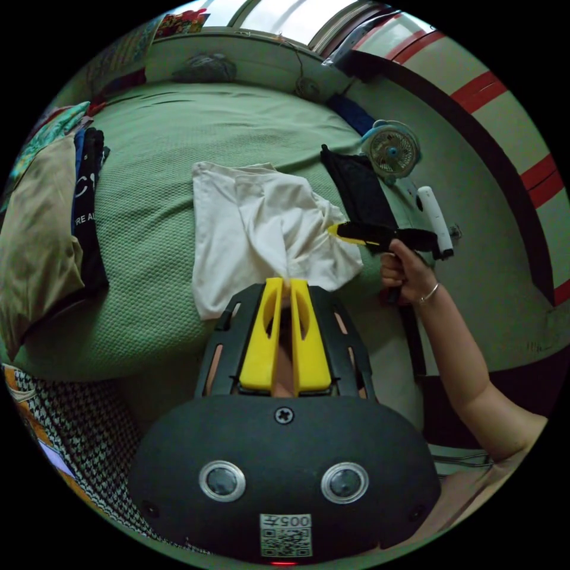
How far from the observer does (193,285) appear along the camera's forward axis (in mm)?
257

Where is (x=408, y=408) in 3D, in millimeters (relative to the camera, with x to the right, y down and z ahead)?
(1331, 1305, 1255)

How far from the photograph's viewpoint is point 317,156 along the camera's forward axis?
498mm

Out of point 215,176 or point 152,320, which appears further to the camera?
point 215,176

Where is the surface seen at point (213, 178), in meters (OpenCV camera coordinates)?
(-0.172, -0.256, 0.310)

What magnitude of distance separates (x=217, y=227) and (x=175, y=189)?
150 mm

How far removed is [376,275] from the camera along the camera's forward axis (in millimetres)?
497

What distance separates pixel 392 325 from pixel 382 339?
0.215 m

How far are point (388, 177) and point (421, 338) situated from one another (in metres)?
1.424

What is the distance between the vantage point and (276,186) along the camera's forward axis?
0.383m

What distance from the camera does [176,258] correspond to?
26.9cm

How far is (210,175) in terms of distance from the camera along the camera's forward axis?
0.305m

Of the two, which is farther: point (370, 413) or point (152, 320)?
point (152, 320)

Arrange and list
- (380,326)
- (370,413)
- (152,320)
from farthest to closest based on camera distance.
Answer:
1. (380,326)
2. (152,320)
3. (370,413)

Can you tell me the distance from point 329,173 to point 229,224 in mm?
444

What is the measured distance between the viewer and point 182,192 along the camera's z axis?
292 mm

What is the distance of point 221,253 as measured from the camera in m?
0.302

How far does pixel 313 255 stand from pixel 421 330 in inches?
60.88

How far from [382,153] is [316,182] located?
2.036ft

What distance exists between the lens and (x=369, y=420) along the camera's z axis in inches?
1.79

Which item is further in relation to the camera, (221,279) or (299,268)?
(299,268)

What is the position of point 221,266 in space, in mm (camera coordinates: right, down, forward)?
(-124, -43, 296)

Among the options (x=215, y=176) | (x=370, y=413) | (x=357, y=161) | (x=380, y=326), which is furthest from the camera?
(x=380, y=326)
